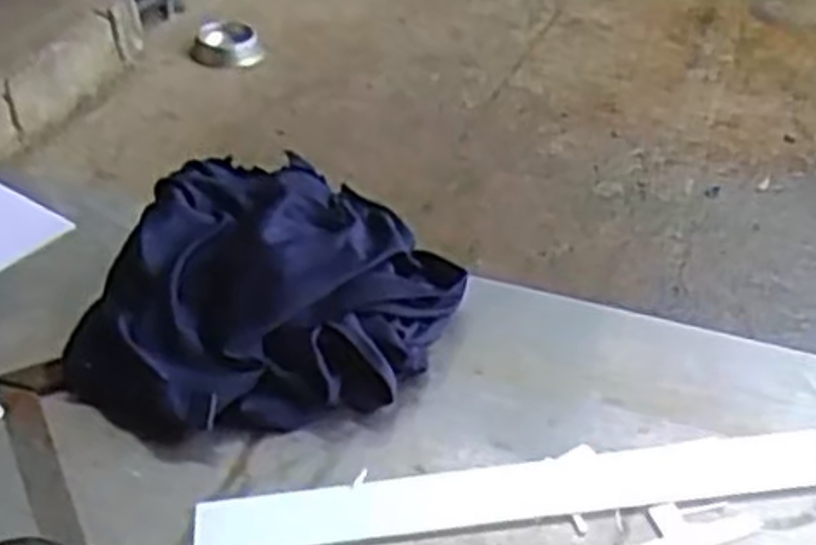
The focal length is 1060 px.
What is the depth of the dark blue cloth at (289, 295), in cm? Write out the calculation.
Edges: (143, 210), (424, 372)
True size ≈ 25.5 cm
Size in pixels = √((424 - 143)² + (372 - 210)²) = 324 px
Depth = focal length × true size / size in pixels = 1060 × 25.5 / 324 = 83.4 cm
